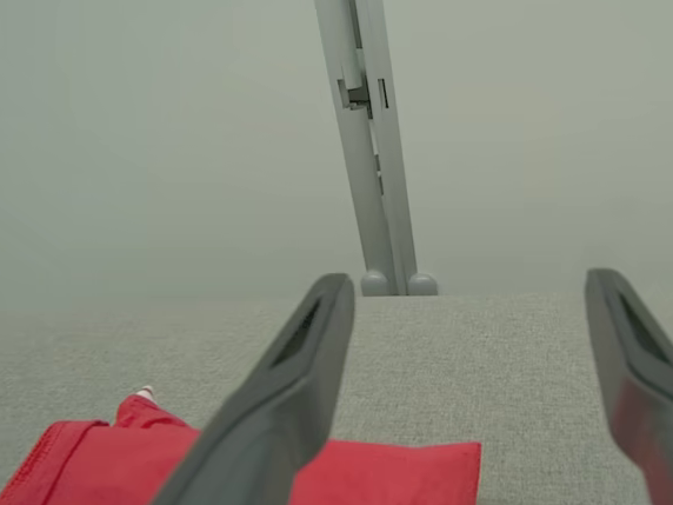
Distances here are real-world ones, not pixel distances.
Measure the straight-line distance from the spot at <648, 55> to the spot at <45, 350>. The straight-line distance between the spot at <648, 55> and the spot at <45, 350> is 65.9 cm.
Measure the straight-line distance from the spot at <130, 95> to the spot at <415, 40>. The straight-line distance between the spot at <130, 95> and the spot at <415, 40> is 39.6 cm.
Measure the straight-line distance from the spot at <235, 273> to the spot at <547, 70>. The straight-line distance between the spot at <235, 273> and the spot at <547, 70> is 53.0 cm.
